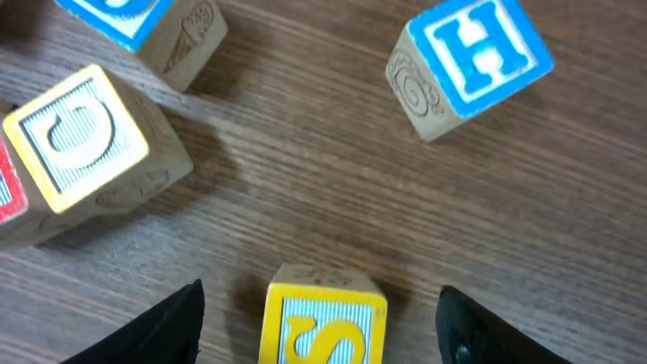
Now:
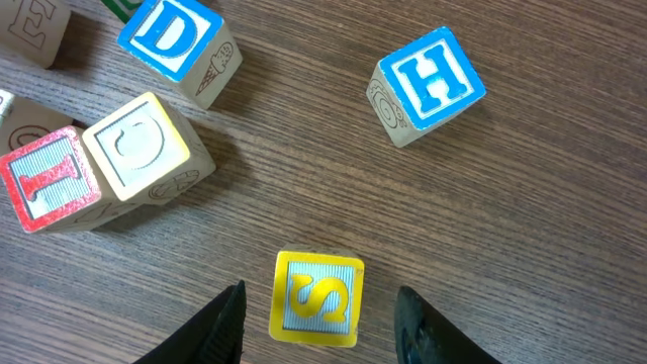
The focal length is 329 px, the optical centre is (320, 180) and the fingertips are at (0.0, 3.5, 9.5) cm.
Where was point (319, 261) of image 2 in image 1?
[325, 298]
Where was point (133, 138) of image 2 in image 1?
[74, 127]
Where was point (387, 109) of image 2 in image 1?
[415, 91]
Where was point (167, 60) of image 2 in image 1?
[120, 22]
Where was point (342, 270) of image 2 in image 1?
[356, 310]
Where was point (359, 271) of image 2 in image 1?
[380, 312]
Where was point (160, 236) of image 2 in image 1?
[122, 253]
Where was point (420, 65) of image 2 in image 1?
[463, 28]
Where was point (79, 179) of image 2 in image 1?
out of view
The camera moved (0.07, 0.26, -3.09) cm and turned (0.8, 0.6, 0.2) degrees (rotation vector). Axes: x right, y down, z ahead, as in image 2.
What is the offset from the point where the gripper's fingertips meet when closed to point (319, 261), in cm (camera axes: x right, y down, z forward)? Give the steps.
Same point in image 1: (325, 298)
Lens distortion: small
With the camera's turn undone = (325, 298) rotated by (-0.8, -0.6, -0.2) degrees = (322, 303)
Disparity in y = 303 − 261 = 42 px
Pixels from centre = 303 − 180 = 123 px
Depth = (focal length × move down − pixels from centre × move ahead) ÷ disparity = (329 × 0.26 − 123 × (-3.09)) ÷ 42 = (85.54 − (-380.07)) ÷ 42 = 465.61 ÷ 42 = 11.1 cm
Right of the camera = (x − centre x) × depth ÷ focal length = (319 − 320) × 11.1 ÷ 329 = 0.0 cm
Down from the camera = (y − centre y) × depth ÷ focal length = (261 − 180) × 11.1 ÷ 329 = 2.7 cm
Offset = (right, down, depth) − fingertips = (0.0, 2.7, 11.1) − (0.0, 3.5, 9.5) = (0.0, -0.8, 1.6) cm
If I closed now, would that point be between the fingertips? no
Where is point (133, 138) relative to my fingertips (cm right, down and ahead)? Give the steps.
Same point in image 1: (74, 127)
Lens distortion: small
With the camera's turn undone = (74, 127) rotated by (-0.8, -0.6, -0.2) degrees = (69, 132)
Disparity in x = 69 − 133 = -64 px
Pixels from centre = 69 − 320 = -251 px
Depth = (focal length × move right − pixels from centre × move ahead) ÷ disparity = (329 × 0.07 − (-251) × (-3.09)) ÷ (-64) = (23.03 − 775.59) ÷ (-64) = -752.56 ÷ (-64) = 11.8 cm
Right of the camera = (x − centre x) × depth ÷ focal length = (133 − 320) × 11.8 ÷ 329 = -6.7 cm
Down from the camera = (y − centre y) × depth ÷ focal length = (138 − 180) × 11.8 ÷ 329 = -1.5 cm
Offset = (right, down, depth) − fingertips = (-6.7, -1.5, 11.8) − (0.0, 3.5, 9.5) = (-6.7, -5.0, 2.3) cm
If I closed now, would that point be between the fingertips? no
